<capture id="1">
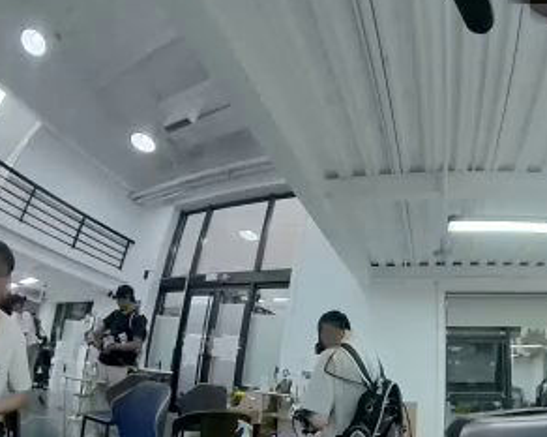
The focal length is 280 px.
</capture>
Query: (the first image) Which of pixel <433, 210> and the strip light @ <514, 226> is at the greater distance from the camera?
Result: Pixel <433, 210>
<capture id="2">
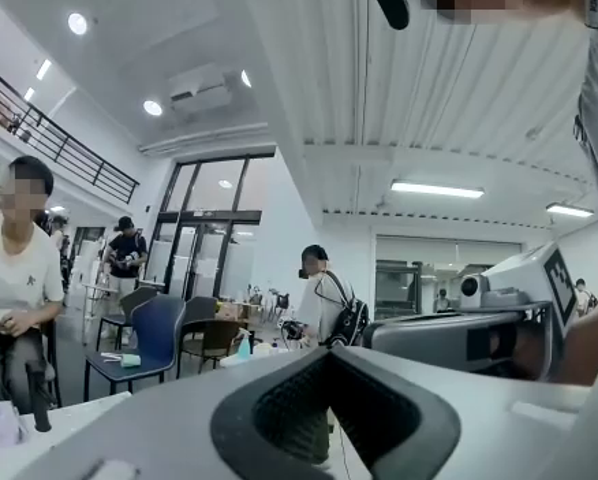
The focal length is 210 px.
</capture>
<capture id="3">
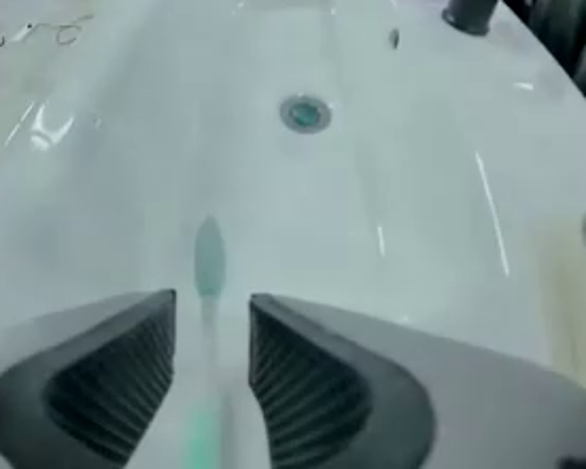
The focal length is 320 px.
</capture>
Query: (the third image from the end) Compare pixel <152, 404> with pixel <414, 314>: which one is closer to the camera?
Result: Pixel <152, 404>
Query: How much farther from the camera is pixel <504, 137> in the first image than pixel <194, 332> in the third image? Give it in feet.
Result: 4.5 ft
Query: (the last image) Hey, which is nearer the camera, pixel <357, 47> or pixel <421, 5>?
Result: Pixel <421, 5>
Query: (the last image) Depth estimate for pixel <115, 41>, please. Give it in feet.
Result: 0.7 ft
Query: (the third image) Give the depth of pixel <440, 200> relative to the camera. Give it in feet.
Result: 0.8 ft
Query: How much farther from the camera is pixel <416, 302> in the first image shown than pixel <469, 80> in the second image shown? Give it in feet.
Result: 7.7 ft
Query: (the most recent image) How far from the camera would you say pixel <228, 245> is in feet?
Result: 1.0 ft
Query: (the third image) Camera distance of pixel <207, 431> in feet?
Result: 0.8 ft
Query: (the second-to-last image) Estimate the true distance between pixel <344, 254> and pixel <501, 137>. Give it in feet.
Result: 10.1 ft
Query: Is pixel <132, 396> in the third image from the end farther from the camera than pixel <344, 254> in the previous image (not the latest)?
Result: No
